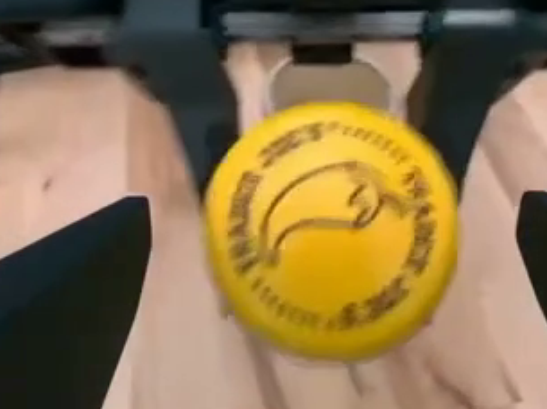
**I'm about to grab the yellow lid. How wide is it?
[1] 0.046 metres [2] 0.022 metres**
[1]

